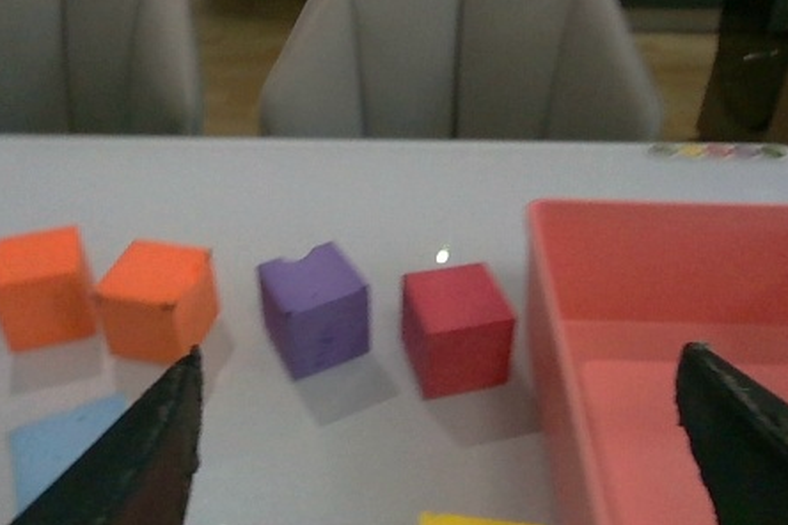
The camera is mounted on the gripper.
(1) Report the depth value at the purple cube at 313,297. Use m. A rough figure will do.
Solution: 0.46 m
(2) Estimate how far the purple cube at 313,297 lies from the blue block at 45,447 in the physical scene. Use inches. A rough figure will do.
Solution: 7 in
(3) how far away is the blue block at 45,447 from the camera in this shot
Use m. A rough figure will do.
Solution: 0.39 m
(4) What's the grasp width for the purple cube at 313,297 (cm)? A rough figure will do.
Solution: 7 cm
